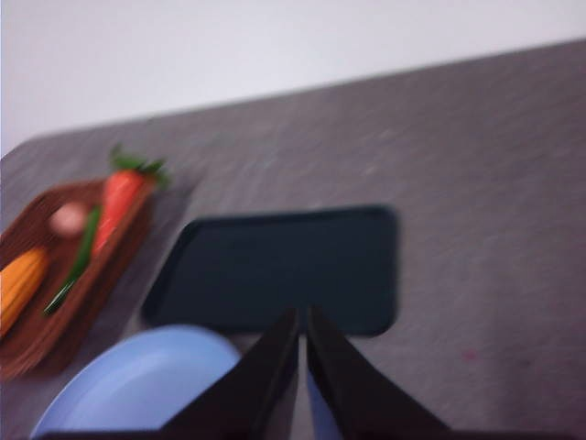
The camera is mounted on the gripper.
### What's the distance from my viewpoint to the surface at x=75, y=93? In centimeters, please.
85.3 centimeters

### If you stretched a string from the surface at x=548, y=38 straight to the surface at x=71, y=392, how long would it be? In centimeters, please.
76.2 centimeters

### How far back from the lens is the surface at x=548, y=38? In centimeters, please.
62.3 centimeters

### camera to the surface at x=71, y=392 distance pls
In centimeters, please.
37.4 centimeters

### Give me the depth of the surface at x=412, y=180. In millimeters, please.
493 millimeters

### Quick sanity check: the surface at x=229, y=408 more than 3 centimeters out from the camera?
yep

